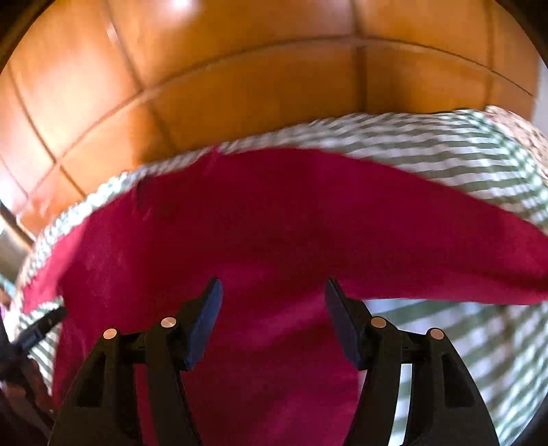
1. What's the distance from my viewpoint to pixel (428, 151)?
25.6 cm or so.
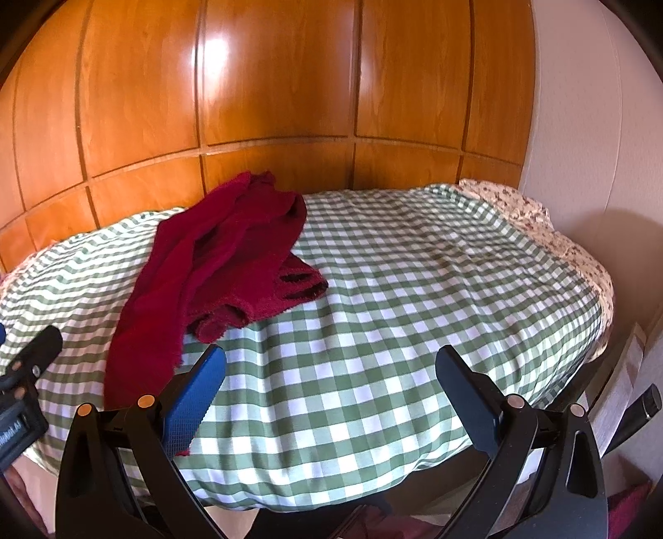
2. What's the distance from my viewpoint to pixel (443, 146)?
70.0 cm or so.
